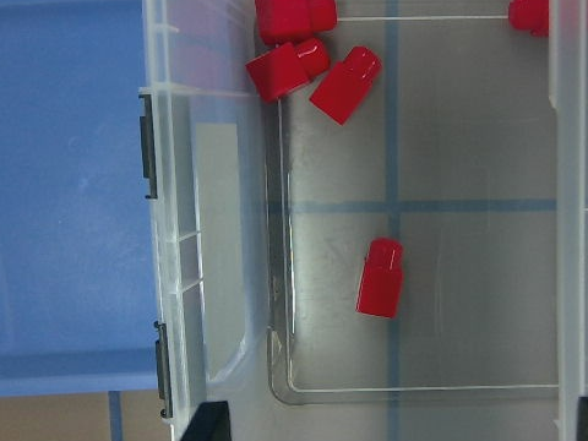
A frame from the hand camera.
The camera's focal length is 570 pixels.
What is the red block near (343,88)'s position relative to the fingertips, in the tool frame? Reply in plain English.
To bring the fingertips to the red block near (343,88), the gripper must move 2.4 centimeters left, 11.4 centimeters up and 26.5 centimeters forward.

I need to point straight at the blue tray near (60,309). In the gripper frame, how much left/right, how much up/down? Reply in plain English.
Aligning the claw with the blue tray near (60,309) in the gripper's frame takes 26.0 centimeters left and 6.2 centimeters down.

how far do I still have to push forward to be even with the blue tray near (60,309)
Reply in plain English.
In the pointing direction, the distance still to close between the jaws and the blue tray is 30.3 centimeters.

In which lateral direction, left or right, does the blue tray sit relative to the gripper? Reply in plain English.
To grasp the blue tray, the jaws have to slide left.

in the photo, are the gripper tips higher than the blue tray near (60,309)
No.

